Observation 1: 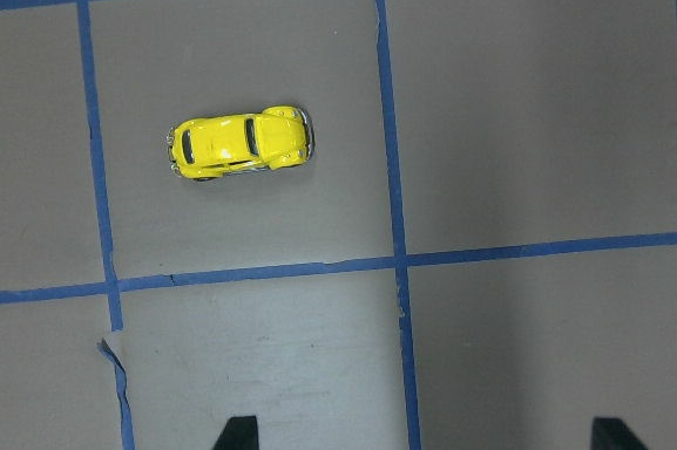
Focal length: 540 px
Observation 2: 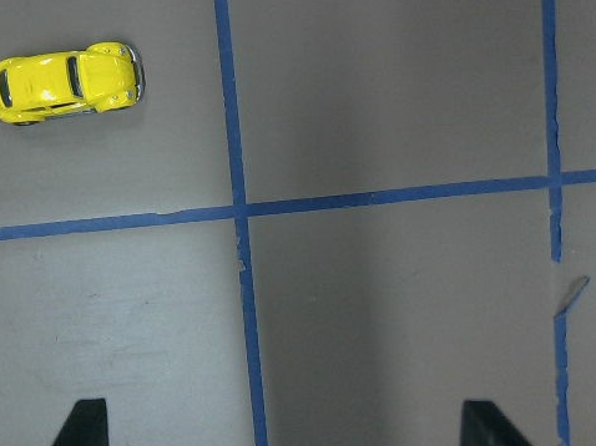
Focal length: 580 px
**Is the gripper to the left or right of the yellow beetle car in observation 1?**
right

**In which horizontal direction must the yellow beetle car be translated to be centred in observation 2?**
right

